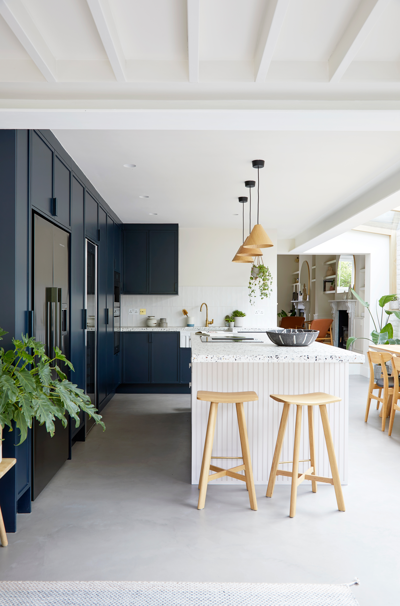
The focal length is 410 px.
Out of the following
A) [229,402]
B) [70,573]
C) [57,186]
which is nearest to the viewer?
[70,573]

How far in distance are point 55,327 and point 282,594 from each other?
2.13 m

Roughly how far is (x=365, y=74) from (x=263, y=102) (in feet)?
1.63

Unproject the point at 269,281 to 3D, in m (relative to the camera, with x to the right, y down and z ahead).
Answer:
(1.06, -0.32, 6.21)

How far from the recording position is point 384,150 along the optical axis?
3227 mm

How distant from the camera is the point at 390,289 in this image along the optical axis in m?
7.12

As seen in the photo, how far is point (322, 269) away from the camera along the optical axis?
10344mm

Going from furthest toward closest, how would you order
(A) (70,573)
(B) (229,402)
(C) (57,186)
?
1. (C) (57,186)
2. (B) (229,402)
3. (A) (70,573)

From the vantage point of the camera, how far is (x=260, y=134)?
2943 millimetres

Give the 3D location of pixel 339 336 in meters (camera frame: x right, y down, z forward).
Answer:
(3.27, 0.78, 9.59)

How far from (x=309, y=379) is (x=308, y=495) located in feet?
2.53

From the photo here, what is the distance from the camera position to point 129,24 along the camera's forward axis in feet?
5.78

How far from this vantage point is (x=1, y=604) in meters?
1.70

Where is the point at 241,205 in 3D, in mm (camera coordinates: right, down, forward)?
(509, -1202, 5039)

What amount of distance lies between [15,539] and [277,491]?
1.64 m

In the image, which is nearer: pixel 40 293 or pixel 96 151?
pixel 40 293

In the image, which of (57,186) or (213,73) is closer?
(213,73)

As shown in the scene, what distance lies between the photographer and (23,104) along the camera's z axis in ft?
6.86

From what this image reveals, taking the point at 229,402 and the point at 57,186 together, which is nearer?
the point at 229,402

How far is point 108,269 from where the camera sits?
5.19 meters

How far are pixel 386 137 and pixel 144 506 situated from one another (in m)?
3.04

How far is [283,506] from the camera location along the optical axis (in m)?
2.58

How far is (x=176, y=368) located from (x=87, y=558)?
4.02m
